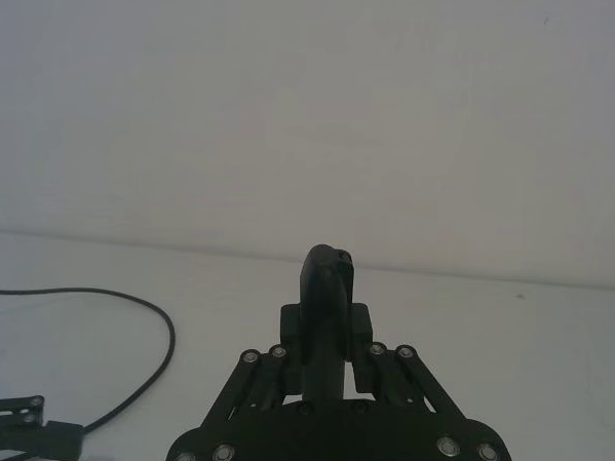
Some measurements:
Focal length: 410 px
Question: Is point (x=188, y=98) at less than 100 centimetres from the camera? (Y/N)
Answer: Y

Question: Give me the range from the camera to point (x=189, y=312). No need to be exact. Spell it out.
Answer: forty-two centimetres

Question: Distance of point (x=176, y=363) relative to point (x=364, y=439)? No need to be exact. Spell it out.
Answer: twenty-nine centimetres

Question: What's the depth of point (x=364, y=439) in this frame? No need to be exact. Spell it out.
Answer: ten centimetres

